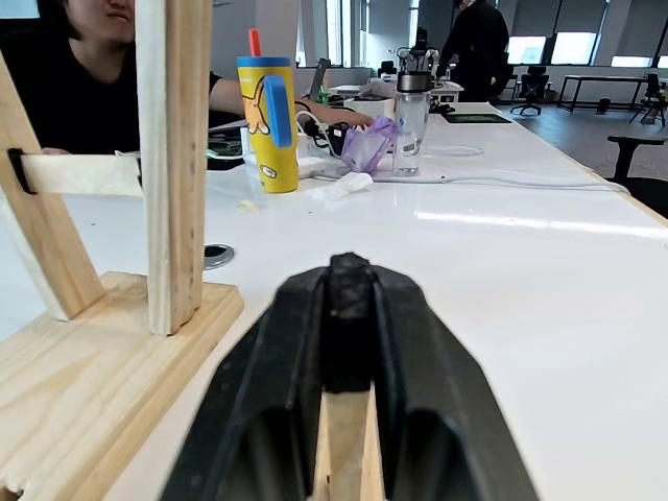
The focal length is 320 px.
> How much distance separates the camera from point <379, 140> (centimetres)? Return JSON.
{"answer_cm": 60}
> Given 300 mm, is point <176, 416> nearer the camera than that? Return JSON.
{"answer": true}
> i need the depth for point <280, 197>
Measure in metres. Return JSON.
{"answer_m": 0.51}
